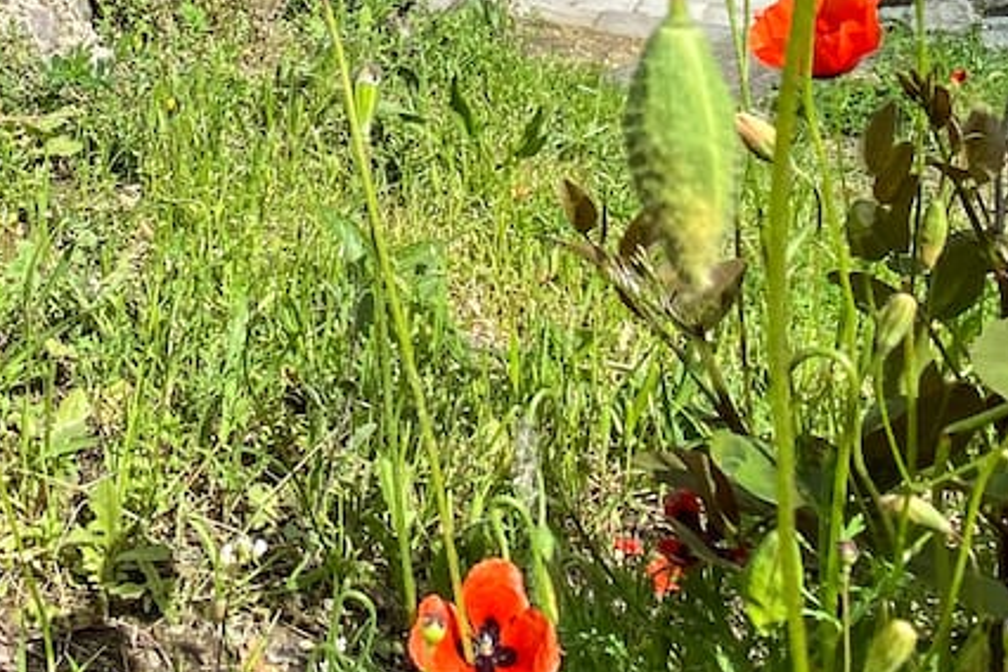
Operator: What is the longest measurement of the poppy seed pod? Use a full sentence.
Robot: Measured end to end, the poppy seed pod is approximately 2.3 centimeters.
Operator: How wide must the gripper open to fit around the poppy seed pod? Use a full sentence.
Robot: The poppy seed pod is approximately 0.9 centimeters in width.
